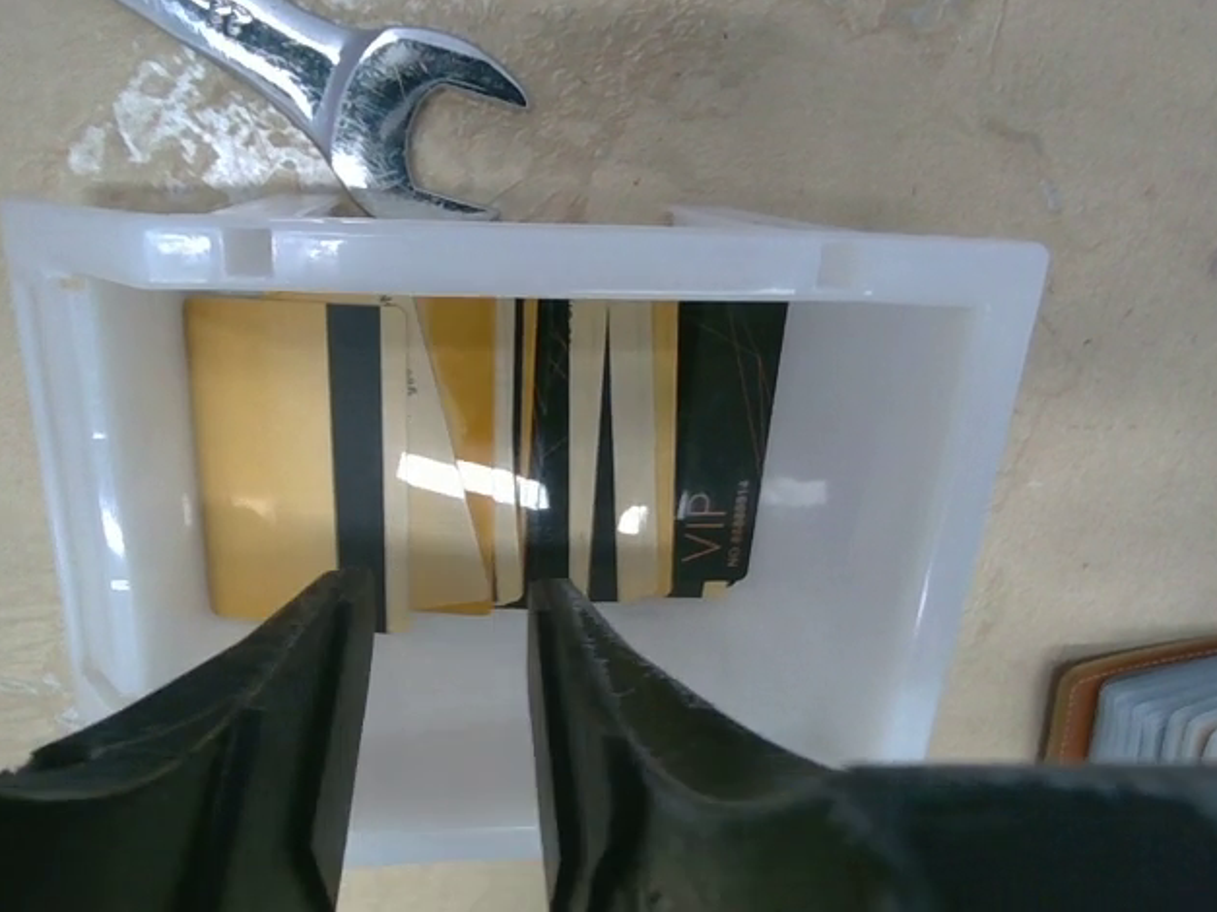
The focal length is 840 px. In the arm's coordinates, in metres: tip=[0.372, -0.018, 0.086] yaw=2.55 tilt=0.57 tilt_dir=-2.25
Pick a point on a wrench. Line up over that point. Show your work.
Wrench: pixel (344, 78)
Spot straight below the gripper: (444, 489)
Gap right in the image ≈ -0.022 m
Gap up in the image ≈ 0.092 m
Image right, in the arm's axes = (cos(yaw), sin(yaw)) = (cos(2.55), sin(2.55)) = (-0.830, 0.558)
Image up, in the arm's axes = (-sin(yaw), cos(yaw)) = (-0.558, -0.830)
Move = gap right · image right + gap up · image up = -0.022 · (-0.830, 0.558) + 0.092 · (-0.558, -0.830) = (-0.033, -0.089) m
Target = tip + move = (0.372, -0.018) + (-0.033, -0.089) = (0.339, -0.107) m
Length of the move = √((-0.033)² + (-0.089)²) = 0.095 m
Lined up before moving (within 0.02 m)? 0.095 ≥ 0.02, so no
